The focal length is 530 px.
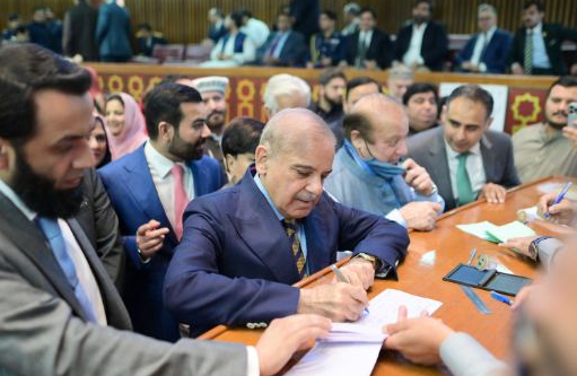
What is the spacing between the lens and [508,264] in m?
2.08

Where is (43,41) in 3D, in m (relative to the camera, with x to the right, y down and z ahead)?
(-6.08, -3.64, 13.43)

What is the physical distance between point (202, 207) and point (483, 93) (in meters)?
2.28

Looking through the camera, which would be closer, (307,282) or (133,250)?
(307,282)

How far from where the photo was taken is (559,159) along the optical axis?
4143 mm

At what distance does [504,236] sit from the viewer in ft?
7.79

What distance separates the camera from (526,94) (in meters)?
5.31

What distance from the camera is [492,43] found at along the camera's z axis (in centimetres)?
772

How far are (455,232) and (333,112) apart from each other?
287 cm

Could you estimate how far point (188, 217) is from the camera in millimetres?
1919

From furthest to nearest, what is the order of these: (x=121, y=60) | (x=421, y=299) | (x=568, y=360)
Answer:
(x=121, y=60) → (x=421, y=299) → (x=568, y=360)

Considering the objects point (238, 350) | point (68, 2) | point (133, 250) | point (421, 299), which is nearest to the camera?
point (238, 350)

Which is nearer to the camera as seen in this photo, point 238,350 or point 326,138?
point 238,350

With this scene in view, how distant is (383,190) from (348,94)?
2.10 m

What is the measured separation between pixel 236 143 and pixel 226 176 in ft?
2.08

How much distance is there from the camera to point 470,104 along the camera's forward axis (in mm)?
3353

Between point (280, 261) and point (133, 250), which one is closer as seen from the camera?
point (280, 261)

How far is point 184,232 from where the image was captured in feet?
6.03

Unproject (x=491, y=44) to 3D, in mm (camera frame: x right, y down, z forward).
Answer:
(2999, -2114, 7724)

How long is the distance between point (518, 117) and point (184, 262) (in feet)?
15.4

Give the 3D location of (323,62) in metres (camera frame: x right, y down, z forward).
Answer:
(0.56, -2.01, 8.49)

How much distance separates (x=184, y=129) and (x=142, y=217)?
0.52 metres

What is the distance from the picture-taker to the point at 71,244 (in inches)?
59.5
